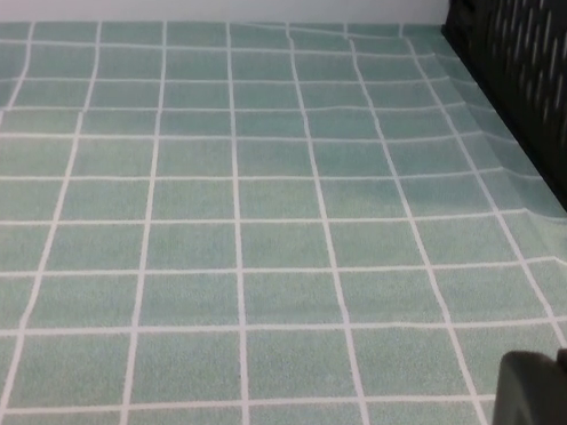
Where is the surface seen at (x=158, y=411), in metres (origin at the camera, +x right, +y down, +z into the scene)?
(-0.053, 0.084, 0.293)

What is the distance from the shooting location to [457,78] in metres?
0.54

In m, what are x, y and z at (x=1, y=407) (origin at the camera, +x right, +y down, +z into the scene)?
(-0.117, 0.081, 0.290)

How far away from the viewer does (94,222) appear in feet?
1.28

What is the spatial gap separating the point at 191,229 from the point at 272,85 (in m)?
0.18

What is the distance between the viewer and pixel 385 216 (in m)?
0.41

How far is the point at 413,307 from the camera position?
1.148ft

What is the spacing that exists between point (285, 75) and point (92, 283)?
0.25 metres

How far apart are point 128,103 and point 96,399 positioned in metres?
0.25

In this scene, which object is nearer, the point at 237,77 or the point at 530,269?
the point at 530,269

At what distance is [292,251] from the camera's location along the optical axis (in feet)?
1.24

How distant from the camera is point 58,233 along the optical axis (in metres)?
0.38

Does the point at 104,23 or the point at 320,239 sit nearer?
the point at 320,239

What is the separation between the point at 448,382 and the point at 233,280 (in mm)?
117

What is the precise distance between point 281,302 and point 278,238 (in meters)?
0.05

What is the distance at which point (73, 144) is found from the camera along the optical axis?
1.471 feet

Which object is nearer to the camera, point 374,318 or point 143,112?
point 374,318

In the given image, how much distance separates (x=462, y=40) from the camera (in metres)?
0.55

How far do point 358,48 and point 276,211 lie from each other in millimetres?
224

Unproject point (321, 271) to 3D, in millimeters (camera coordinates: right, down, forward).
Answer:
(20, 31, 367)

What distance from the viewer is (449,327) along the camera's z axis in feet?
1.12
